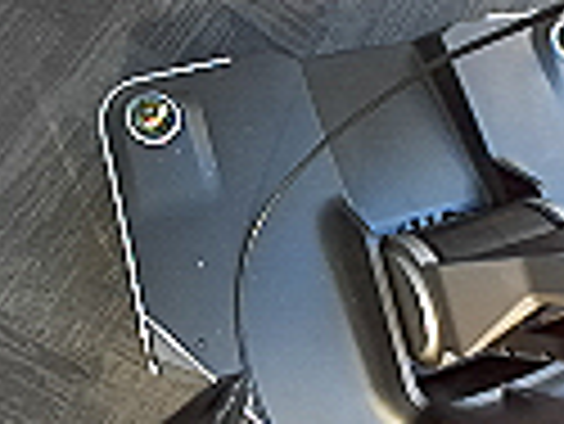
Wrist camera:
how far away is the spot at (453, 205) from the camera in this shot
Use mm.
476 mm

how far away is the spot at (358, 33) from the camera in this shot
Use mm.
778 mm

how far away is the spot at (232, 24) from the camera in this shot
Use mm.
734 mm

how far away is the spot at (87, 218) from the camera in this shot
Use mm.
659 mm

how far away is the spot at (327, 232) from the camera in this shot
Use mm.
418 mm

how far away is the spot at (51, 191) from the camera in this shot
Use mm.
654 mm

